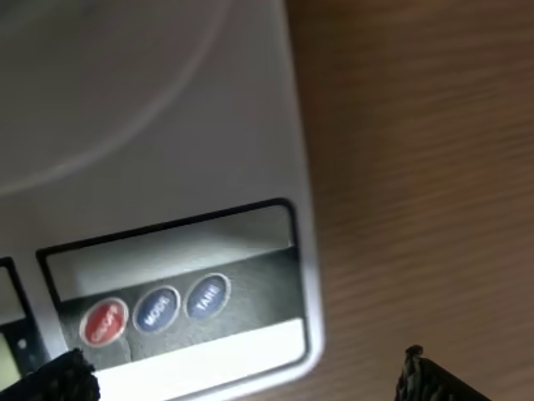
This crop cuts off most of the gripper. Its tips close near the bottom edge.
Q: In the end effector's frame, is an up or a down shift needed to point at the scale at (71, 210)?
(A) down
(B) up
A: (B) up
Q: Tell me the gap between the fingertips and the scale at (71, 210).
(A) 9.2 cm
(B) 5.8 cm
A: (B) 5.8 cm
